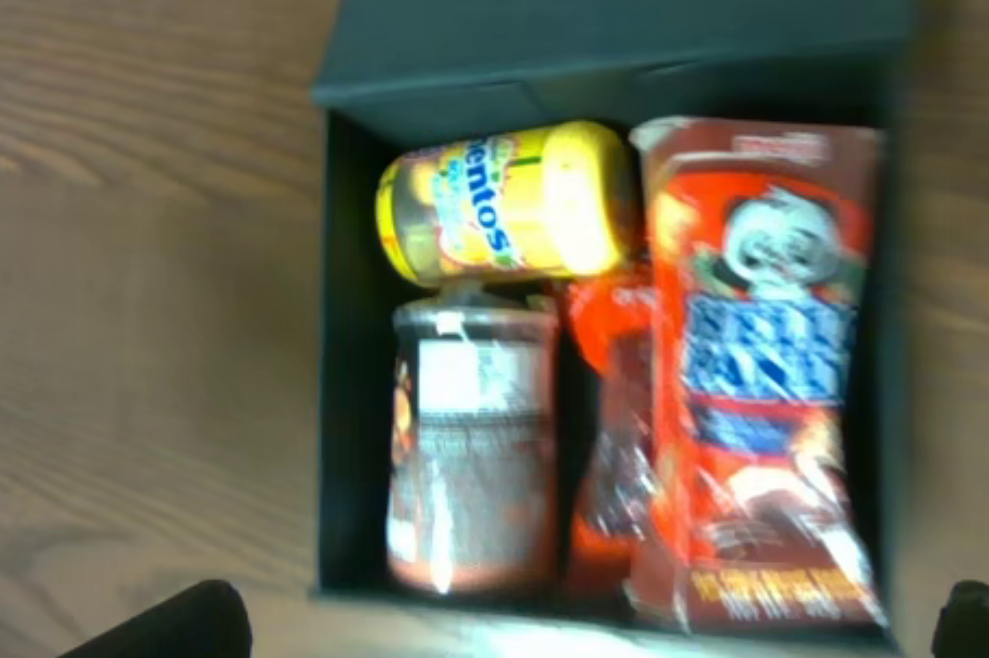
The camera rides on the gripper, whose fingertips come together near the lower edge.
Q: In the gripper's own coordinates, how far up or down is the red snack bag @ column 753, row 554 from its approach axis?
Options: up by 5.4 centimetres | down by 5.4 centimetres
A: down by 5.4 centimetres
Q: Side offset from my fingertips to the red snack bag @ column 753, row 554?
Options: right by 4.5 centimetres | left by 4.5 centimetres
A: right by 4.5 centimetres
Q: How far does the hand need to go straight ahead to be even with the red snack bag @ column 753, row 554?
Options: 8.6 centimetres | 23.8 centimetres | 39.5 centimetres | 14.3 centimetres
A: 8.6 centimetres
